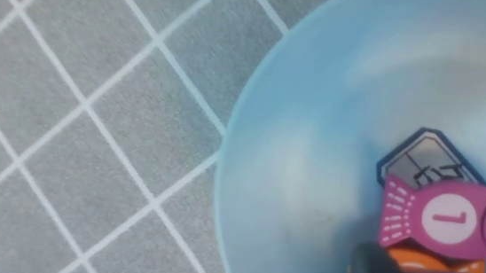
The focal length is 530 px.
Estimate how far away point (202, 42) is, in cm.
19.7
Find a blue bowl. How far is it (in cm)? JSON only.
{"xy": [419, 48], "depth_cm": 17.0}
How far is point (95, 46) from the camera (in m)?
0.209
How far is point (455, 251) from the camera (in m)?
0.161
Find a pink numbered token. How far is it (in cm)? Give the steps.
Location: (458, 219)
Opposite edges: (446, 255), (456, 181)
Size in the image = √((456 - 446)² + (255 - 181)²) = 75 px
Real size ≈ 2.3 cm
Distance = focal length × real size / size in the image = 530 × 2.3 / 75 = 16.3 cm
